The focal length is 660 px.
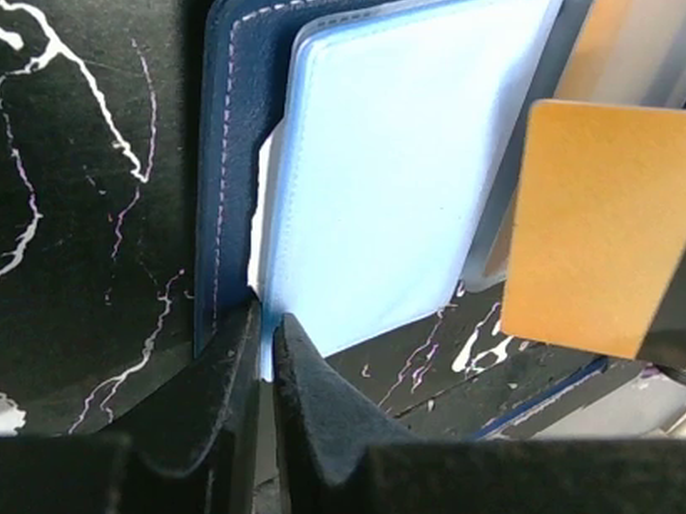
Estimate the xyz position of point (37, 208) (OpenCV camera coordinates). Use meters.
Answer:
(-0.048, -0.008, 0.099)

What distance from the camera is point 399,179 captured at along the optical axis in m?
0.13

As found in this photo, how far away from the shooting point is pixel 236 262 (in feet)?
0.42

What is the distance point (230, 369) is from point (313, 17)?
0.06 meters

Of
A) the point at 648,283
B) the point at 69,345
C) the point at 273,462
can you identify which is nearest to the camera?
the point at 69,345

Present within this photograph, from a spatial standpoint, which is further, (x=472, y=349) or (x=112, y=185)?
(x=472, y=349)

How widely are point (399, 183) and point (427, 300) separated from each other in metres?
0.05

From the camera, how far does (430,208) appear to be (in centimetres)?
14.7

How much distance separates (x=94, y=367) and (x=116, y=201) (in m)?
0.04

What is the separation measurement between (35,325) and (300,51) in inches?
2.68

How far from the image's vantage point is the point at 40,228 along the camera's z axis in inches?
3.99

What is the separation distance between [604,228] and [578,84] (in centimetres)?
3.1

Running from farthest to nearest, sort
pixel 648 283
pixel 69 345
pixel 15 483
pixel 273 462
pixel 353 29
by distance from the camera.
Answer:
pixel 273 462
pixel 648 283
pixel 69 345
pixel 353 29
pixel 15 483

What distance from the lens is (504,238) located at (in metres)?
0.18

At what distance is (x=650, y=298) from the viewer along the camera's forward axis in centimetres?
15.4

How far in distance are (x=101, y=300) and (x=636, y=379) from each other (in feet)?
1.51

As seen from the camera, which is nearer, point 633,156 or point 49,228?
point 49,228

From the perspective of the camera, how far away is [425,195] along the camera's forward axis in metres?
0.14

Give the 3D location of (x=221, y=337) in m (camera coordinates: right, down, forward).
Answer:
(-0.022, 0.015, 0.120)

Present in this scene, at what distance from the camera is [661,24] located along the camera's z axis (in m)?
0.15

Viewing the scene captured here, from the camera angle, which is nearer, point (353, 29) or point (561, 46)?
point (353, 29)

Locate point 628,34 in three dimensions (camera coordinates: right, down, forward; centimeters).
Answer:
(5.9, -4.7, 14.2)

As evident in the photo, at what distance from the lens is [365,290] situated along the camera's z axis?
155 mm
